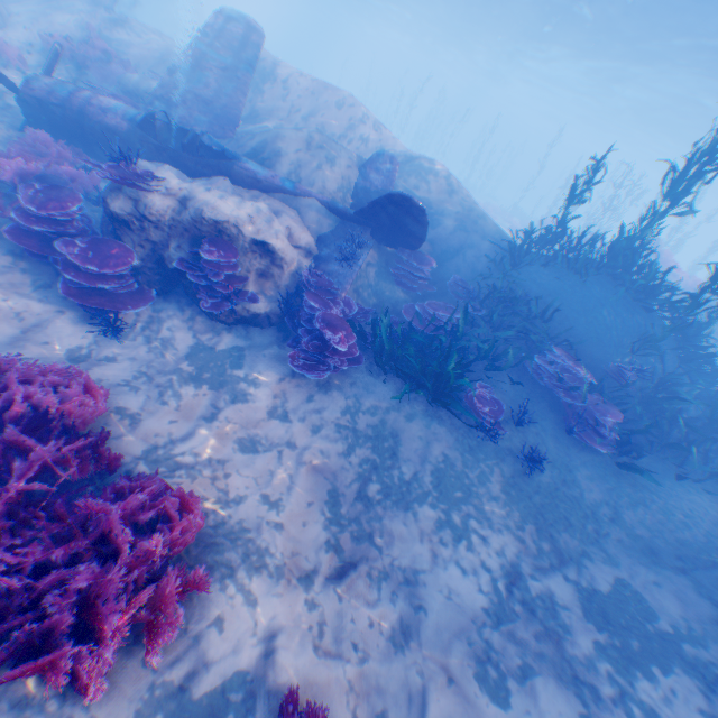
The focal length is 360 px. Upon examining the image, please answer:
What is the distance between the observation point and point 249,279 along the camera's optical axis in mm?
7438

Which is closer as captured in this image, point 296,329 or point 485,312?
point 296,329

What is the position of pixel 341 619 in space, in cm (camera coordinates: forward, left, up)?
(436, 21, -316)

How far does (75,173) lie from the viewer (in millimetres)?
8195

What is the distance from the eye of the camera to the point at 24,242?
632 centimetres

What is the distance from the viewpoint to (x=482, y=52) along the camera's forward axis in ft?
135

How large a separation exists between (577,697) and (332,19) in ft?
308

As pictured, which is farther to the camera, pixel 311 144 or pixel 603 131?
pixel 603 131

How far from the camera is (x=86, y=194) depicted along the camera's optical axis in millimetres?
8320

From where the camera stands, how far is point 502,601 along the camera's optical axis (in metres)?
4.88

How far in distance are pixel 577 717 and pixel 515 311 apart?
7727 mm

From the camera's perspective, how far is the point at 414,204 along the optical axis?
27.1ft

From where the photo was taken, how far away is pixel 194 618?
3.63 m

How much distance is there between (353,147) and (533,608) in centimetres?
1417

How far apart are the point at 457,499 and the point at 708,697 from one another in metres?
3.48

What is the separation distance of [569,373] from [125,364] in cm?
904

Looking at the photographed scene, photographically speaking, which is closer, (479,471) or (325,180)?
(479,471)

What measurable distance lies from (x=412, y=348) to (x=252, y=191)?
5571 mm

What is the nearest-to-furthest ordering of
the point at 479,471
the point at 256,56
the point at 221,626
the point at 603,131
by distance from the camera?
the point at 221,626
the point at 479,471
the point at 256,56
the point at 603,131

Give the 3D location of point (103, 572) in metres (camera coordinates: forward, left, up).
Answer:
(3.25, 2.31, -1.93)

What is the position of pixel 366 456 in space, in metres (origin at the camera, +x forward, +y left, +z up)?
(6.53, -0.13, -1.76)

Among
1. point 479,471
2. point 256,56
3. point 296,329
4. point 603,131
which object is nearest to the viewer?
point 479,471

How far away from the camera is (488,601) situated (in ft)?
16.0
